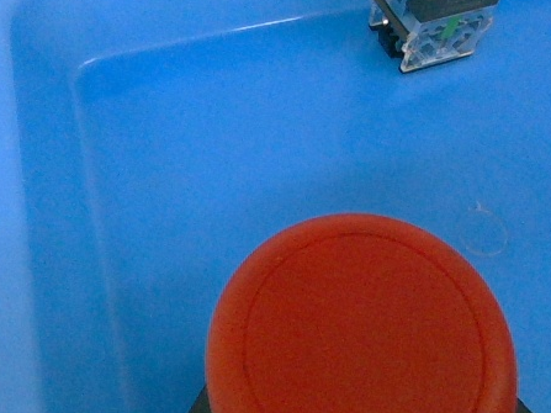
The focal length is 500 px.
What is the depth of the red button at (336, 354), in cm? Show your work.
Physical size: about 3.8 cm
Edge pixels: (207, 354), (513, 354)
Size in pixels = 513 - 207 = 306 px
Depth = focal length * physical size / size in pixels = 500 * 3.8 / 306 = 6.2 cm
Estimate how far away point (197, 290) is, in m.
0.140
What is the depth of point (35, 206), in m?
0.121
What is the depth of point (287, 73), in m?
0.181
